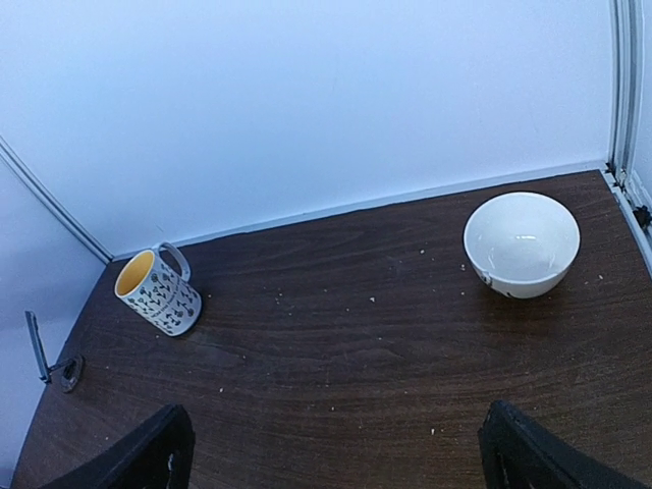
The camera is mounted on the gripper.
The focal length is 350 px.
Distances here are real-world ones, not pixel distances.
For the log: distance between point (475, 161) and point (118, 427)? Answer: 0.673 m.
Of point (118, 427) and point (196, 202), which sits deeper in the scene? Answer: Point (196, 202).
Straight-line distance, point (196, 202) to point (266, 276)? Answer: 0.234 m.
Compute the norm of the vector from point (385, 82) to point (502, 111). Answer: 0.157 m.
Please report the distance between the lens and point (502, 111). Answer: 0.386 m.
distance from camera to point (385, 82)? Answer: 0.396 m.
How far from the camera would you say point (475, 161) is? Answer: 0.449 m.
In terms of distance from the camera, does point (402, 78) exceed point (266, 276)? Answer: No.
